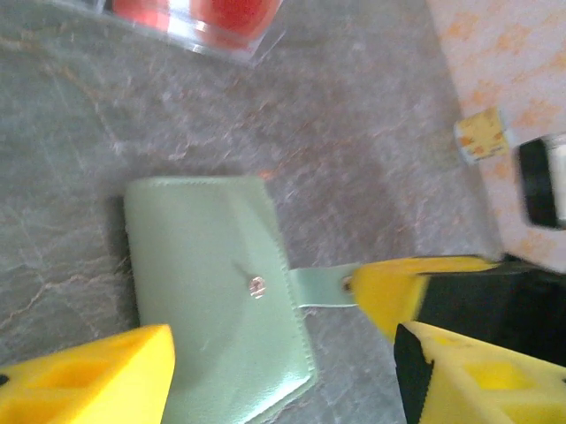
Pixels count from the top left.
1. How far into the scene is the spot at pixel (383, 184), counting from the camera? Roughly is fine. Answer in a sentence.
In camera coordinates, the spot at pixel (383, 184) has a depth of 315 millimeters.
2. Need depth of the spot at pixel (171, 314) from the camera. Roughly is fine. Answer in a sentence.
The camera sees the spot at pixel (171, 314) at a depth of 128 millimeters.
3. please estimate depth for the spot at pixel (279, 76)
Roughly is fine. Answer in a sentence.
The camera sees the spot at pixel (279, 76) at a depth of 243 millimeters.
